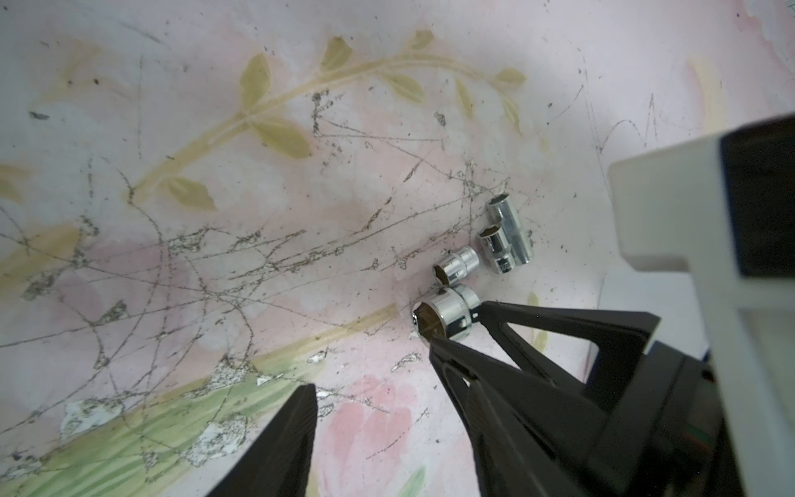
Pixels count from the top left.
the short socket seen at (451,270) left-right relation to gripper - Right
remaining TCP advance to the short socket seen at (451,270) - 8.3 centimeters
